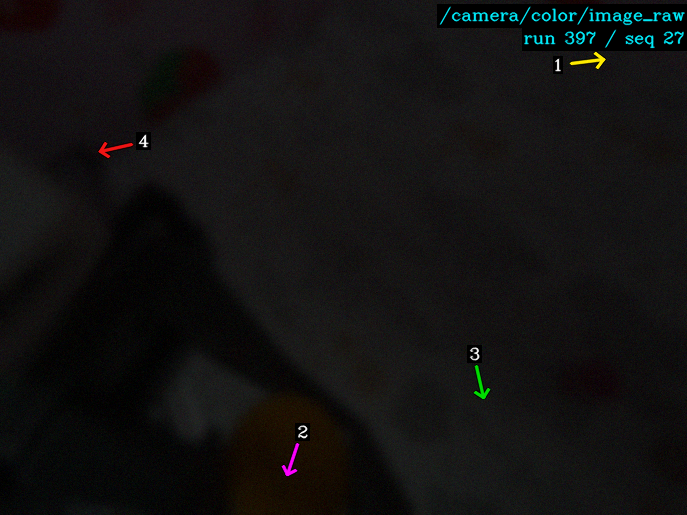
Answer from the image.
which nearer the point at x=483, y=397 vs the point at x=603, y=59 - the point at x=483, y=397
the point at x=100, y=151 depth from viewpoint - 22.6in
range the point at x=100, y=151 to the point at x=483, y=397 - 27.6in
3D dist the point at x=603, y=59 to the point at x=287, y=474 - 25.1in
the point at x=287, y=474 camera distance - 3.2in
